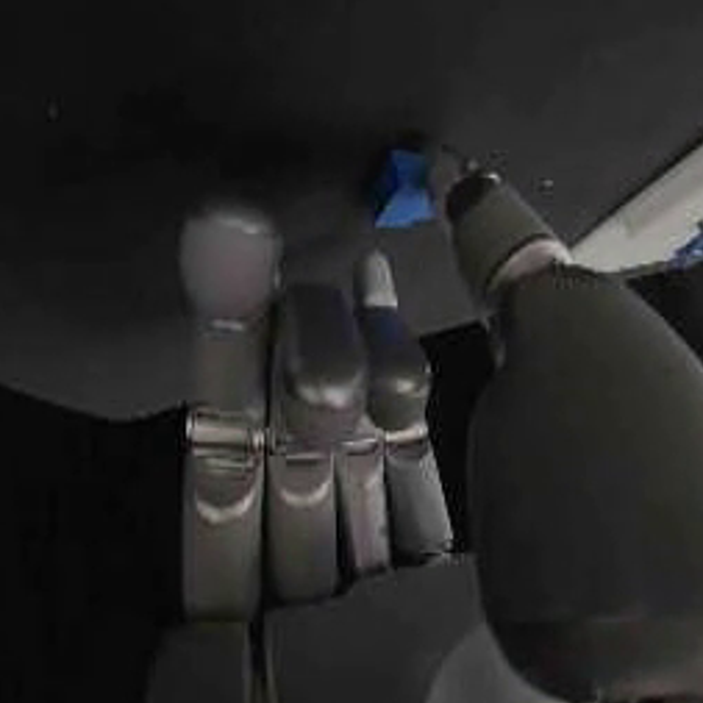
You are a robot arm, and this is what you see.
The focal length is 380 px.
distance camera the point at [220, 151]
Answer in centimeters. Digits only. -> 8.4
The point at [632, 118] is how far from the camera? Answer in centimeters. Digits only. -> 9.5
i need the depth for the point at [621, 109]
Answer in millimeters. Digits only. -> 91
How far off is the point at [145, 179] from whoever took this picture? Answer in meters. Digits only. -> 0.083
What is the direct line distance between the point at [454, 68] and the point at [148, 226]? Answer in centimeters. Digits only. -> 8.7
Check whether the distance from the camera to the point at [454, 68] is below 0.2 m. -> Yes.
